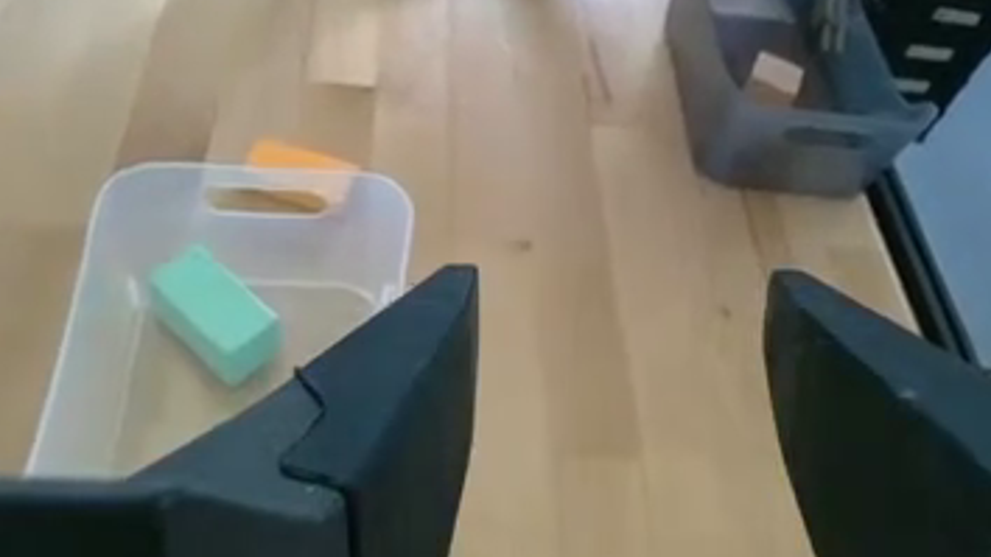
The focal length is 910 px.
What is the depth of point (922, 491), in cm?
6.7
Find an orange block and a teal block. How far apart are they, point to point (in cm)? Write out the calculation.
Orange block: pixel (306, 200), depth ≈ 45.4 cm
Teal block: pixel (211, 309), depth ≈ 42.7 cm
Difference across the image ≈ 6.3 cm
Depth difference = 45.4 - 42.7 = 2.7 cm
Distance = √(difference across the image² + depth difference²) = √(6.3² + 2.7²) = 6.9 cm
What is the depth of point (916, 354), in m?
0.080
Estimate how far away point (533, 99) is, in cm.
62.1
